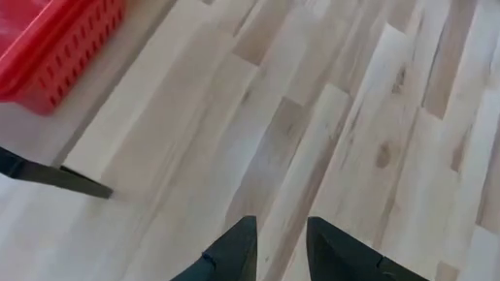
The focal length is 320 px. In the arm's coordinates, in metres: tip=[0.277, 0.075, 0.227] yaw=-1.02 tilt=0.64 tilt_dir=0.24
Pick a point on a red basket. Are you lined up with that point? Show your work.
Red basket: pixel (21, 47)
Going straight down, the gripper lands at: (219, 250)
Error right in the picture ≈ -0.104 m
Error up in the picture ≈ 0.075 m
Picture right, in the arm's axes = (cos(yaw), sin(yaw)) = (cos(-1.02), sin(-1.02)) = (0.523, -0.852)
Picture up, in the arm's axes = (-sin(yaw), cos(yaw)) = (0.852, 0.523)
Move = error right × picture right + error up × picture up = -0.104 × (0.523, -0.852) + 0.075 × (0.852, 0.523) = (0.010, 0.128) m
Target = tip + move = (0.277, 0.075) + (0.010, 0.128) = (0.287, 0.203) m
Distance to move = √(0.010² + 0.128²) = 0.128 m
Lined up (within 0.02 m)? 0.128 ≥ 0.02, so no
